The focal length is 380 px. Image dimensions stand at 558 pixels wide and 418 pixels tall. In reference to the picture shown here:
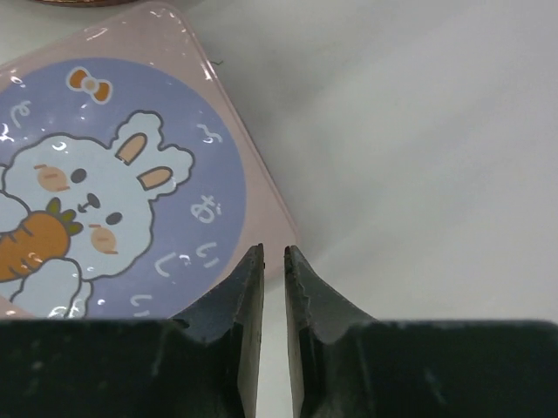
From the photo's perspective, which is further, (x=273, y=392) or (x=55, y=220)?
(x=273, y=392)

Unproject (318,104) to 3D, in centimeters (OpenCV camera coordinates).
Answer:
(3.2, -8.4, 30.1)

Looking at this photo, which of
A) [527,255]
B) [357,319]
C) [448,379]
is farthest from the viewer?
[527,255]

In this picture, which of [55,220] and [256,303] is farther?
[55,220]

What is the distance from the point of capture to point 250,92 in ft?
0.954

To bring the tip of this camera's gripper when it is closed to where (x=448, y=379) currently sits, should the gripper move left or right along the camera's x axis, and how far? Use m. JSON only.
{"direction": "right", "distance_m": 0.016}

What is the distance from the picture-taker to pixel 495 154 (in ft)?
1.091

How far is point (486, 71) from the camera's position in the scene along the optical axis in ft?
1.077

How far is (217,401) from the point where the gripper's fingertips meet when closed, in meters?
0.091

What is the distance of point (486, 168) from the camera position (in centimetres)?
33.1

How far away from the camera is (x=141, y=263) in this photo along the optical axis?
222mm

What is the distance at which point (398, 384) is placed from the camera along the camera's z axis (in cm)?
3.1

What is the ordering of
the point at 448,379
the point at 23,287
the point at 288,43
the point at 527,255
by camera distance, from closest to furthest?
the point at 448,379 < the point at 23,287 < the point at 288,43 < the point at 527,255

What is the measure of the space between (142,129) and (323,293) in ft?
0.562

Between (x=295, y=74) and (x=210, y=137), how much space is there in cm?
10.8

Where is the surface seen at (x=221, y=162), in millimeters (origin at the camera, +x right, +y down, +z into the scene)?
(-35, -28, 229)

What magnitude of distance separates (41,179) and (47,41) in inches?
4.58

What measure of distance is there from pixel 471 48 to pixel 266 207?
24.1 cm

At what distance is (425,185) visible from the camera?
321 millimetres

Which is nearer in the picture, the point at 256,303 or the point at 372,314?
the point at 256,303

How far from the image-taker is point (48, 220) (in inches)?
8.42

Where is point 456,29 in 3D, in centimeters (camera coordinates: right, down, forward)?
(15.2, -15.4, 32.1)

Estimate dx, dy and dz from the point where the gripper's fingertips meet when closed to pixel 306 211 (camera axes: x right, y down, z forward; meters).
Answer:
(0.024, -0.016, 0.153)

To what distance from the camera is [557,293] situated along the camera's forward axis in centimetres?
35.1

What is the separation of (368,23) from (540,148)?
19.5cm

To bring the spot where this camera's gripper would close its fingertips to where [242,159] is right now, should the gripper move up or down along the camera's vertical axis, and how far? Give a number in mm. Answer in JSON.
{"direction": "up", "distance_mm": 47}

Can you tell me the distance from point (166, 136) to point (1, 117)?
0.296 ft
